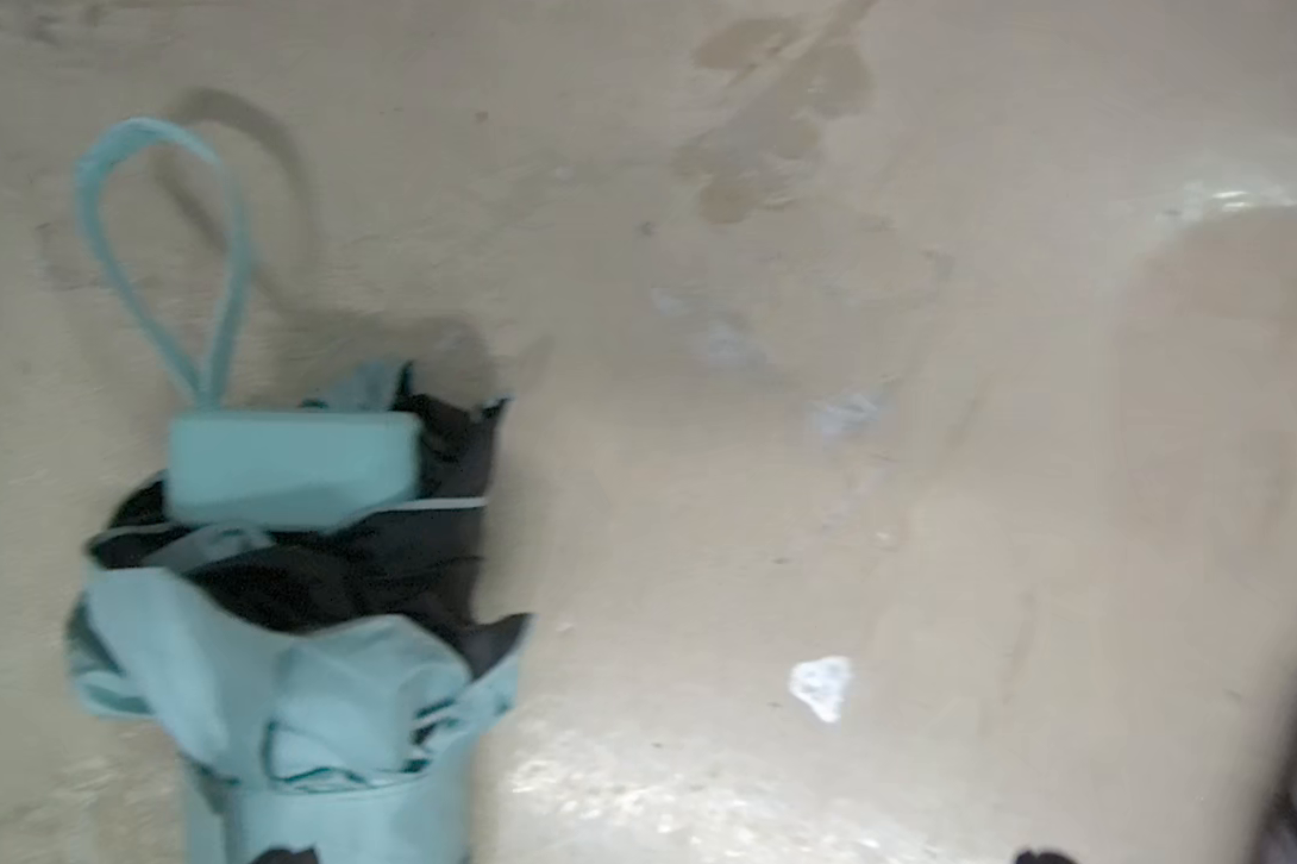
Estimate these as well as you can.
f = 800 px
- Can you estimate how wide the handle at (132,135) actually is (centimeters)?
- roughly 3.9 cm
- From the camera, how far is the handle at (132,135) (centimeters)?
- roughly 20.4 cm
